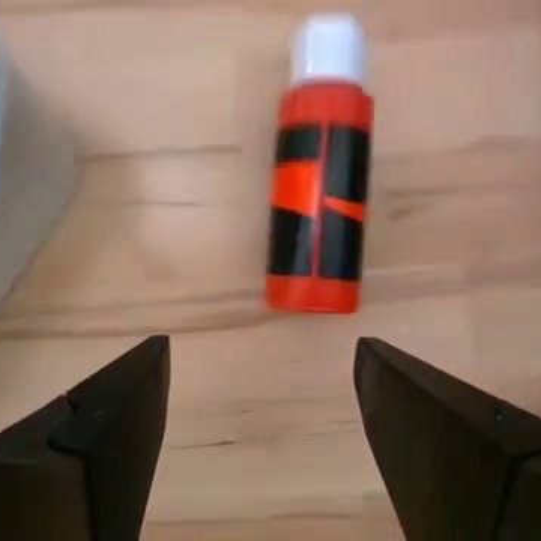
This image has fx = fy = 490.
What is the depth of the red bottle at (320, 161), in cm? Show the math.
Real size ≈ 3.1 cm
Edges: (276, 159), (369, 165)
Size in pixels = √((369 - 276)² + (165 - 159)²) = 93 px
Distance = focal length · real size / size in pixels = 490 · 3.1 / 93 = 16.3 cm
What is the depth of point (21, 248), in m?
0.196
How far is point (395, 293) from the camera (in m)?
0.188
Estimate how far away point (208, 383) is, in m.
0.193
